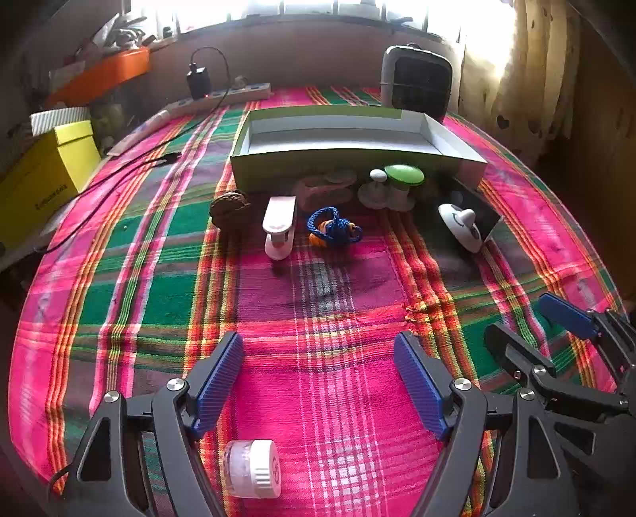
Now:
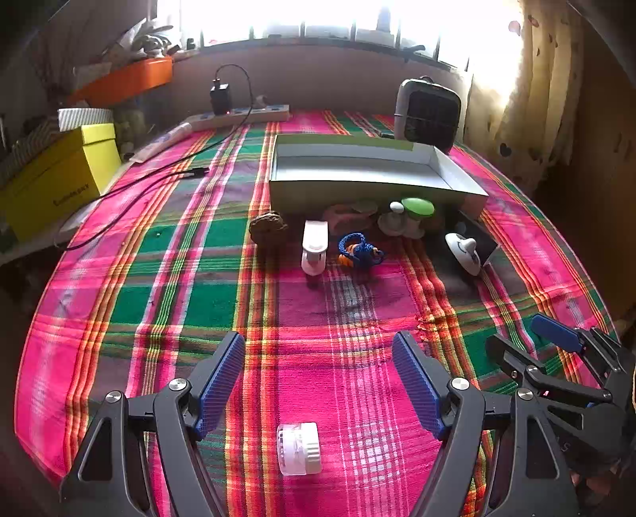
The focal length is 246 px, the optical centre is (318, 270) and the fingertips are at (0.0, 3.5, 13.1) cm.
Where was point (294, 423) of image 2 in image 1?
[247, 439]
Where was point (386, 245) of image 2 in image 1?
[367, 219]
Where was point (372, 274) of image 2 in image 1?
[349, 254]
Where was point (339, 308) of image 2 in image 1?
[308, 298]
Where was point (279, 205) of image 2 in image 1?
[243, 182]
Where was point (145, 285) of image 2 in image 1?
[110, 282]
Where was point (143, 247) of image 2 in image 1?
[111, 242]
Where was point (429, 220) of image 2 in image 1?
[418, 190]
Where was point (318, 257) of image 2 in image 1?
[284, 238]
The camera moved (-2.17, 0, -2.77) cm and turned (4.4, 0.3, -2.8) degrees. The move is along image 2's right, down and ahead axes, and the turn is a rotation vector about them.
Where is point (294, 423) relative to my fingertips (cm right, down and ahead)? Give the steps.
Match in image 1: (247, 439)
Lens distortion: too large to triangulate
Depth by eye ≈ 11.4 cm
Right of the camera ≈ -1.3 cm
Down from the camera ≈ 8.2 cm
Offset = (right, down, depth) - fingertips = (-1.3, 8.2, 11.4) - (0.0, 3.5, 13.1) = (-1.3, 4.7, -1.7) cm
If I closed now, would that point be between the fingertips? no
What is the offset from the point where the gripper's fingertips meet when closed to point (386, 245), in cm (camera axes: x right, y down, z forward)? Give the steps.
Match in image 1: (367, 219)
Lens distortion: small
With the camera's turn undone = (367, 219) rotated by (-4.4, -0.3, 2.8) degrees = (367, 241)
Disparity in x = 367 - 386 = -19 px
Pixels from centre = 367 - 318 = 49 px
Depth = (focal length · move right - pixels from centre · move ahead) / disparity = (246 · (-2.17) - 49 · (-2.77)) / (-19) = (-533.82 - (-135.73)) / (-19) = -398.09 / (-19) = 21.0 cm
Right of the camera ≈ 6.0 cm
Down from the camera ≈ -2.2 cm
Offset = (right, down, depth) - fingertips = (6.0, -2.2, 21.0) - (0.0, 3.5, 13.1) = (6.0, -5.7, 7.9) cm
If I closed now, would that point be between the fingertips? no
